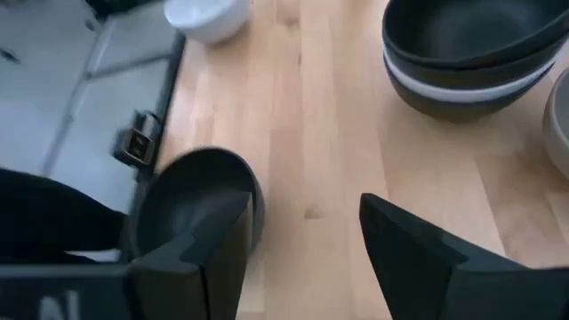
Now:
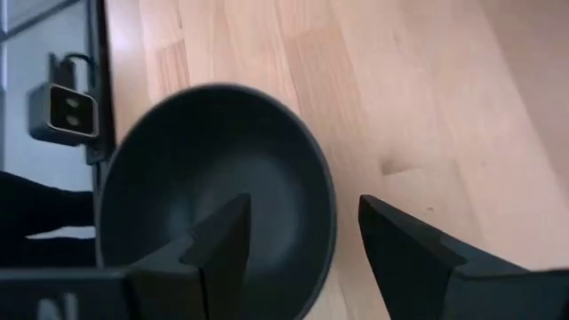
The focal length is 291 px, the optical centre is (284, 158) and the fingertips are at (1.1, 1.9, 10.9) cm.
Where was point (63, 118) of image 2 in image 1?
[133, 149]
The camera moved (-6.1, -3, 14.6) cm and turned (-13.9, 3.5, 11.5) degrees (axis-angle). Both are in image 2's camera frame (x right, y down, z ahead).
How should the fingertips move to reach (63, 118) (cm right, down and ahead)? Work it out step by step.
Match in image 1: (133, 149)
Lens distortion: small
Without the rotation = (133, 149) rotated by (13.9, -3.5, -11.5) degrees = (100, 110)
Disparity in x = 100 − 63 = 37 px
Pixels from centre = 100 − 284 = -184 px
Depth = (focal length × move right − pixels from centre × move ahead) / disparity = (291 × (-6.1) − (-184) × 14.6) / 37 = (-1775.1 − (-2686.4)) / 37 = 911.3 / 37 = 24.6 cm
Right of the camera ≈ -19.0 cm
Down from the camera ≈ -3.4 cm
From the fingertips = (right, down, depth) − fingertips = (-19.0, -3.4, 24.6) − (1.1, 1.9, 10.9) = (-20.1, -5.3, 13.7) cm
Between the fingers? no
